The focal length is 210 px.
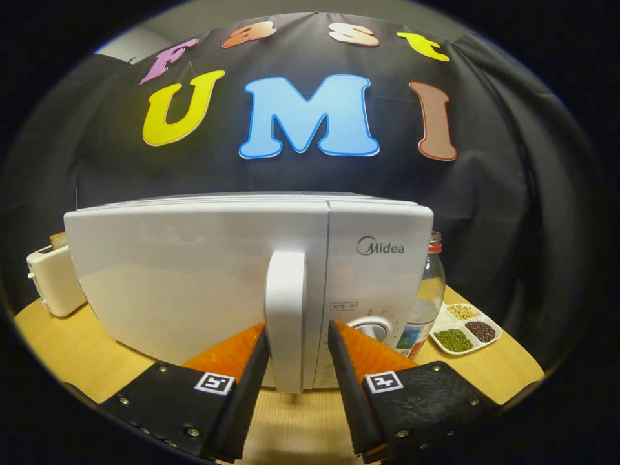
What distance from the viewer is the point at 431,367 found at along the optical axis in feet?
0.215

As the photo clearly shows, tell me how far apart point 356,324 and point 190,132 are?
2.123ft

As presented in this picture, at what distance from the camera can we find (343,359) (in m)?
0.093

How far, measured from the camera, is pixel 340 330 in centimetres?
12.6

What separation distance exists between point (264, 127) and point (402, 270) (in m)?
0.513

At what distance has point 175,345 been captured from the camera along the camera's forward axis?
0.149 m

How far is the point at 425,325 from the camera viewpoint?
0.538 feet

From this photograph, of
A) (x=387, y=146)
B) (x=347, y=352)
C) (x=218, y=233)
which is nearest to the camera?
(x=347, y=352)

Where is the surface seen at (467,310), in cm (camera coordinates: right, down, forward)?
(30.8, 16.8, 29.6)

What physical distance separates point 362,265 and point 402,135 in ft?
1.601

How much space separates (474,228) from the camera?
45.5 centimetres

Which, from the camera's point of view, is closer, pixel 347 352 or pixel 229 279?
pixel 347 352

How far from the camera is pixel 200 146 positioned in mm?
484

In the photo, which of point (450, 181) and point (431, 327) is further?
point (450, 181)

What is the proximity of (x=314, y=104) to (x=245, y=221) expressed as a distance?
0.494 meters

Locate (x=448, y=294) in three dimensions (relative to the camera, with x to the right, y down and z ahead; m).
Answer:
(0.313, 0.154, 0.382)

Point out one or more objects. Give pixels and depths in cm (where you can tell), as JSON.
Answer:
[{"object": "clear bottle", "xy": [425, 300]}, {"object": "cream toaster", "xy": [53, 278]}, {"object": "white microwave", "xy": [194, 278], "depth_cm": 12.9}, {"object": "wooden table", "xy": [70, 348]}, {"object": "round dial", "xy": [372, 327], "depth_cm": 13.1}]

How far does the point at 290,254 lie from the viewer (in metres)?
0.123
